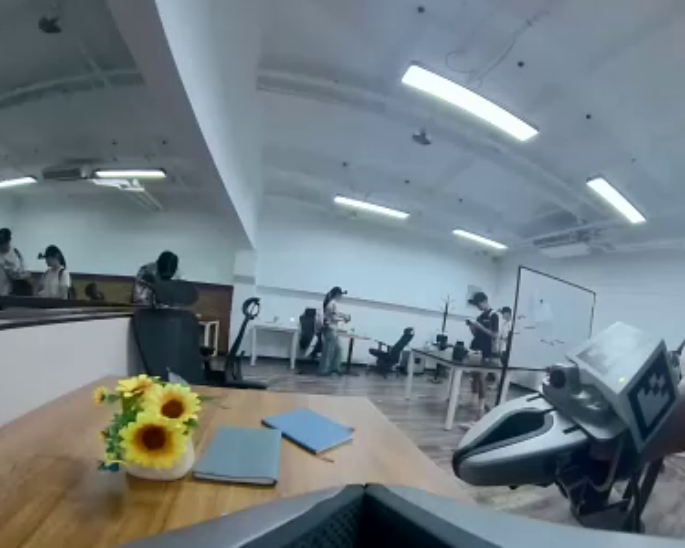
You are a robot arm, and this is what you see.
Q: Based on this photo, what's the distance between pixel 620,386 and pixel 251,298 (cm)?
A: 235
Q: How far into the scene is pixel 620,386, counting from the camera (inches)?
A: 5
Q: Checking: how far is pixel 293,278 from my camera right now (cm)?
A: 523
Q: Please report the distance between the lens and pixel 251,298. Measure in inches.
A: 89
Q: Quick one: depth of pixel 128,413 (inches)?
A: 13
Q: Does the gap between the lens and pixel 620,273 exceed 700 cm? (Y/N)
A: N
